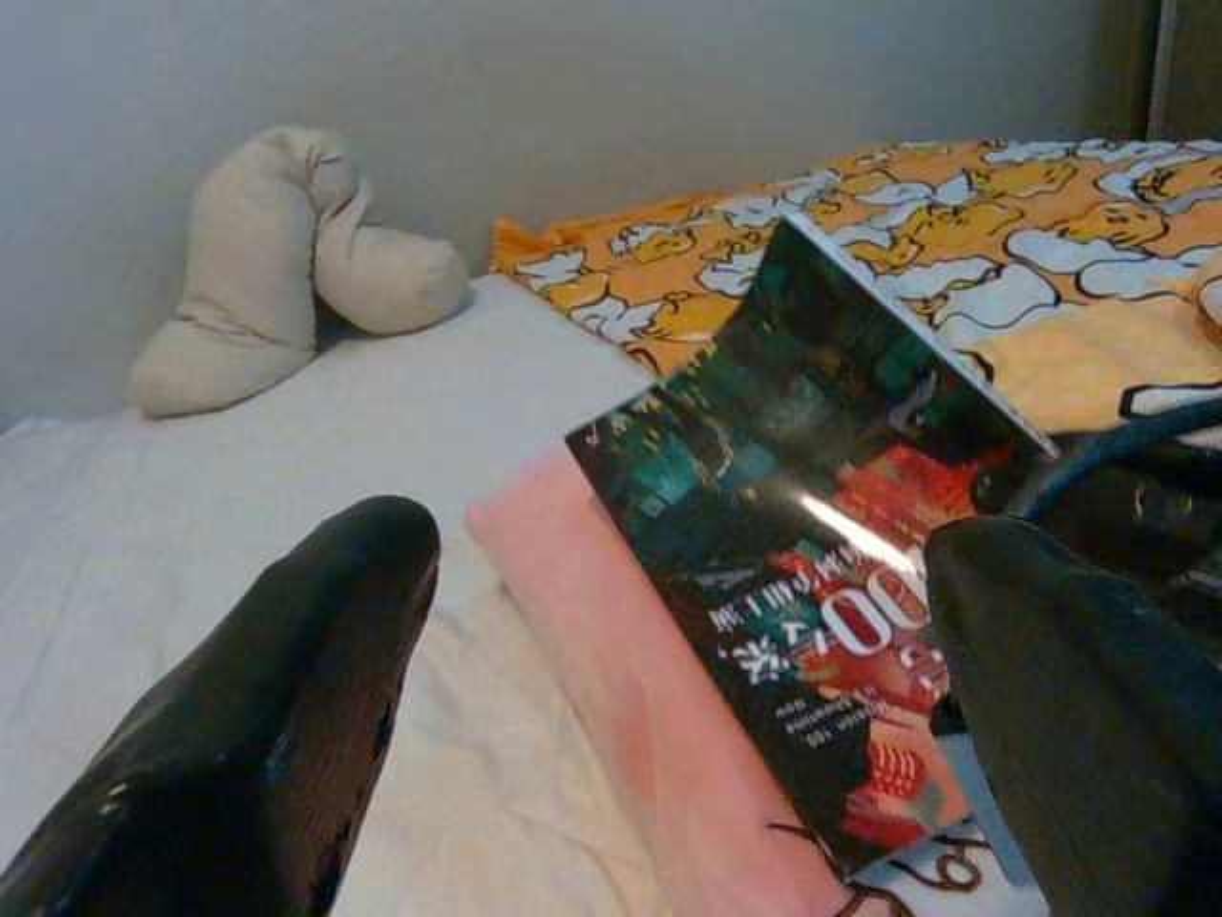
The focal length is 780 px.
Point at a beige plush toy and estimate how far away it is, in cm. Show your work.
Location: (281, 228)
Edge pixels: (229, 158), (308, 357)
Size in pixels = sqrt((308 - 229)^2 + (357 - 158)^2) = 214 px
Physical size ≈ 27.1 cm
Distance = focal length * physical size / size in pixels = 780 * 27.1 / 214 = 98.8 cm
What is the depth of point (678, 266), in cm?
102.7
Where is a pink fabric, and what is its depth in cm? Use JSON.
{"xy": [697, 788], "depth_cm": 23.8}
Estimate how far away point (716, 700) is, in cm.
25.2
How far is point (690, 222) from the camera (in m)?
1.199
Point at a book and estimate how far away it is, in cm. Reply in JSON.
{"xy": [778, 478], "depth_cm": 30.1}
